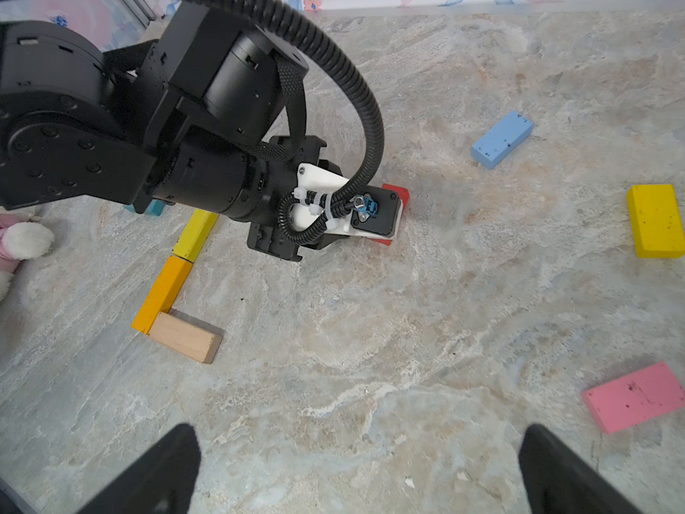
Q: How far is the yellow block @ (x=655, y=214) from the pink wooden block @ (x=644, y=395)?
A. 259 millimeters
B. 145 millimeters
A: B.
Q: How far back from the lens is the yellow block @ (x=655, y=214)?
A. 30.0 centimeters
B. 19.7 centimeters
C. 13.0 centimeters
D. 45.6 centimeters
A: A.
